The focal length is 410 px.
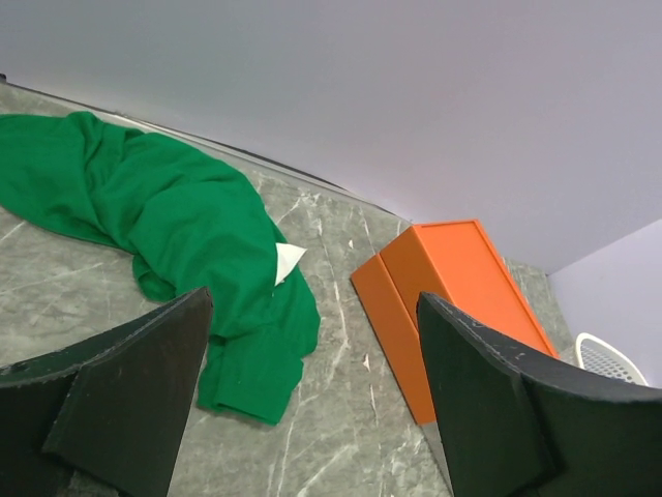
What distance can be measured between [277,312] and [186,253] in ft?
0.431

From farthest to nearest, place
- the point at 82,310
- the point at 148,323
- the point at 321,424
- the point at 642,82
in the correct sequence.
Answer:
the point at 642,82, the point at 321,424, the point at 82,310, the point at 148,323

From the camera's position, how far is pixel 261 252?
479 mm

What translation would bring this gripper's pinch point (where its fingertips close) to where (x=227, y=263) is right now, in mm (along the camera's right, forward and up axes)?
(-110, 307, 4)

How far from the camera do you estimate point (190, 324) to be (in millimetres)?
127

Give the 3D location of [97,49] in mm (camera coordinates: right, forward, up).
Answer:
(-275, 475, 239)

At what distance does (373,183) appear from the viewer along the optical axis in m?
0.723

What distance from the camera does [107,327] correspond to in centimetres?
40.2

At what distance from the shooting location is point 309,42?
492 mm

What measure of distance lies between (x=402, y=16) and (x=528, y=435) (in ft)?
1.676

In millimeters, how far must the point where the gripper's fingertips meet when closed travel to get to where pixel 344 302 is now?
446

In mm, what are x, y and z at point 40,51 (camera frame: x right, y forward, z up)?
(-339, 470, 235)

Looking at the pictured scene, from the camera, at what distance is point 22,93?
0.484 meters

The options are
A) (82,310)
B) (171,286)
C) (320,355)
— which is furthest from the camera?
(320,355)

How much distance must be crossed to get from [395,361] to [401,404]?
57 mm

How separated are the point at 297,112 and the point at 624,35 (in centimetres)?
43.3

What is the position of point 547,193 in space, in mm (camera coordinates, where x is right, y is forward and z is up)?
(414, 763, 110)

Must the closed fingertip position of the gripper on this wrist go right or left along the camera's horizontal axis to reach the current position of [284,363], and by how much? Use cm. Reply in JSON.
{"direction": "left", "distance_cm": 4.3}

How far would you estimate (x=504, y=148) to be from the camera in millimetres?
664

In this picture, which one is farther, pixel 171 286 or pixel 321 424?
pixel 321 424

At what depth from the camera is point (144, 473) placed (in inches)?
3.80

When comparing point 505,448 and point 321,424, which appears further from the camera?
point 321,424

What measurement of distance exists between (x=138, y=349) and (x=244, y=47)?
0.484 metres

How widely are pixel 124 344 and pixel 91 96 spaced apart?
0.560 metres

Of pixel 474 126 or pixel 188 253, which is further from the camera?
pixel 474 126

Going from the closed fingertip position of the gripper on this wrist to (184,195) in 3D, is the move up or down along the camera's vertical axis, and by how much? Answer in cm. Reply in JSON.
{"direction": "up", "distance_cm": 8.2}

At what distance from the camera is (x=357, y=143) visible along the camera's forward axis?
2.098 ft
